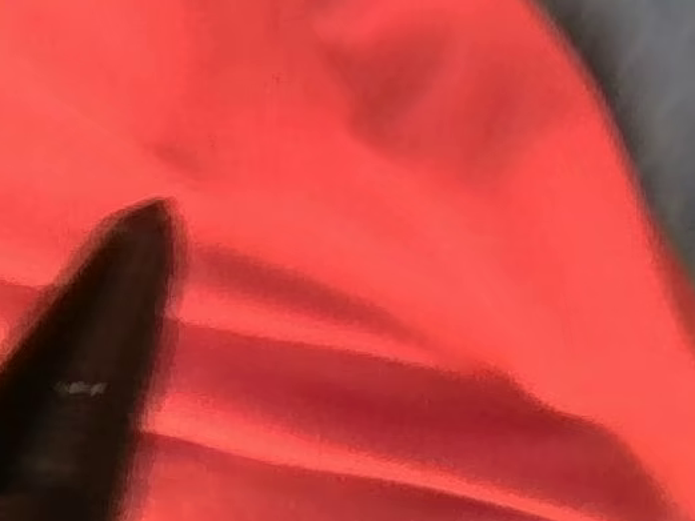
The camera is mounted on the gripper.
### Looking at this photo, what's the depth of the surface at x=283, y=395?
Around 5.3 inches.

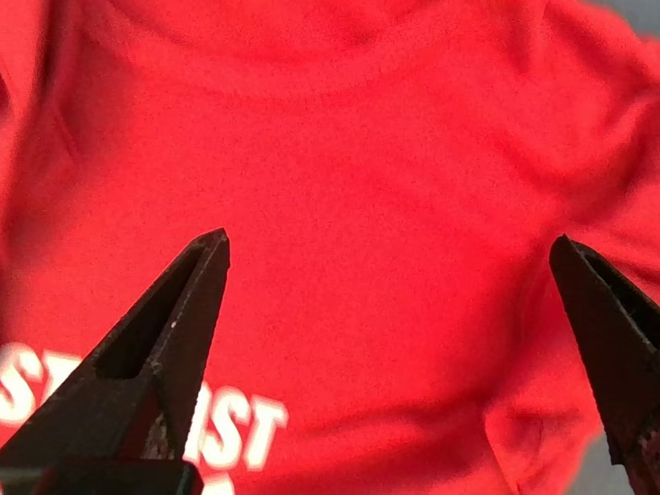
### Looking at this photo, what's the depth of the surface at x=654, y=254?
Around 7.2 inches.

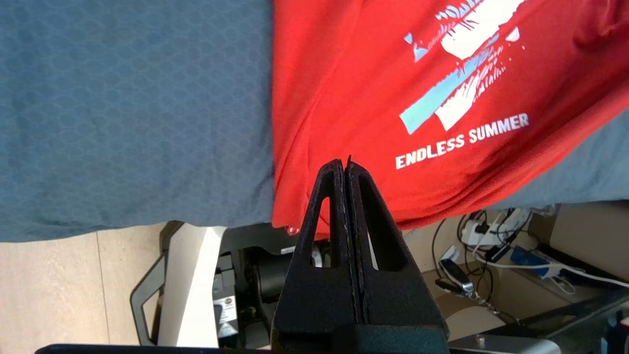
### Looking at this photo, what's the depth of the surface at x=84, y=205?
Around 7.7 inches.

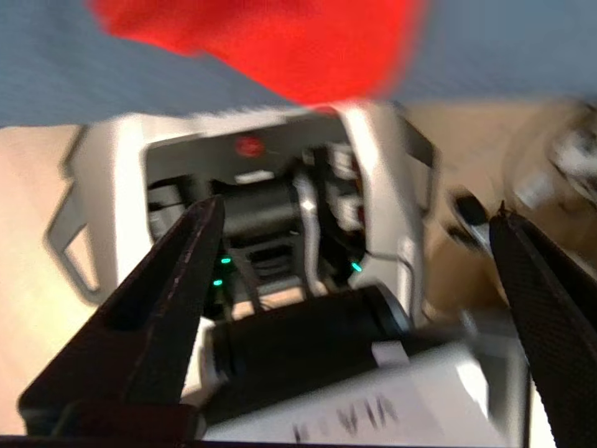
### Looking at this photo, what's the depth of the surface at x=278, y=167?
Around 22.9 inches.

